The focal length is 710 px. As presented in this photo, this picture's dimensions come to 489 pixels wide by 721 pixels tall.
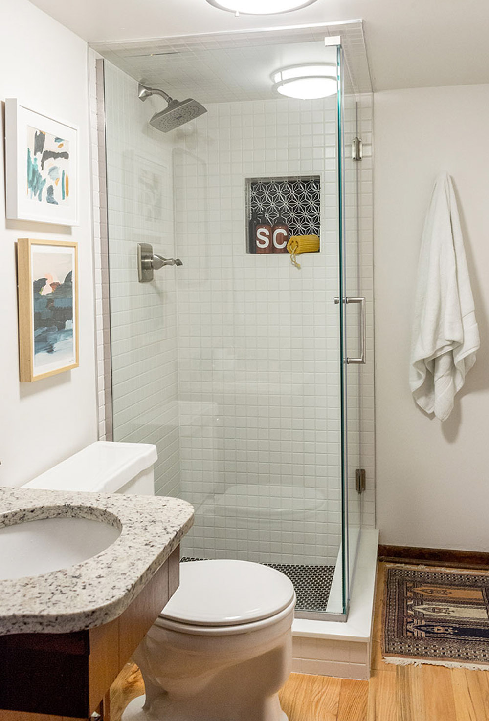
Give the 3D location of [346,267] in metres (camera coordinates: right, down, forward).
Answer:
(0.38, -0.34, 2.61)

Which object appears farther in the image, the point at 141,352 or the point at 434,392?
the point at 434,392

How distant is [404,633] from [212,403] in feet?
3.77

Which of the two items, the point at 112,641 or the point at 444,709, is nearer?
the point at 112,641

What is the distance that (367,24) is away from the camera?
7.50ft

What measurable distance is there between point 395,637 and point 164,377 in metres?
1.31

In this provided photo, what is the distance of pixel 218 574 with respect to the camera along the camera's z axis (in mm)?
2055

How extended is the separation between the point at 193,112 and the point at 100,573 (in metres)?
1.74

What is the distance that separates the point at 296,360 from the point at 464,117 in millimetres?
1473

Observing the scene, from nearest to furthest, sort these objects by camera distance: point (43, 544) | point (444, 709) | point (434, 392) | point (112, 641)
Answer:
point (112, 641) → point (43, 544) → point (444, 709) → point (434, 392)

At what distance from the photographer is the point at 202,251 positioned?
8.17 feet

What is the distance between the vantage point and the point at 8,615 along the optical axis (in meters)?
1.06

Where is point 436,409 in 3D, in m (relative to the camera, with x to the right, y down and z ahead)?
(0.86, 0.22, 3.17)

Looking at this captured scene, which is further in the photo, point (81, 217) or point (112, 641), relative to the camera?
point (81, 217)

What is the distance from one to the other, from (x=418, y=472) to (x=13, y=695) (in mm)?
2478

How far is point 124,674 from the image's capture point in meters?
2.39

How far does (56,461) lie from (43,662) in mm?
1193

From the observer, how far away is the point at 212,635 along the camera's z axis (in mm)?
1818

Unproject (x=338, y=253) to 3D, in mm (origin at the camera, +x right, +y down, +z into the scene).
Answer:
(318, -361, 2389)

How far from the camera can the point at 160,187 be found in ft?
8.23

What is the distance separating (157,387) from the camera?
8.52 feet

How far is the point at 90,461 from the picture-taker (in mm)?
2285

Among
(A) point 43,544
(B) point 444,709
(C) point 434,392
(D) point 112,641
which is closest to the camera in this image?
(D) point 112,641
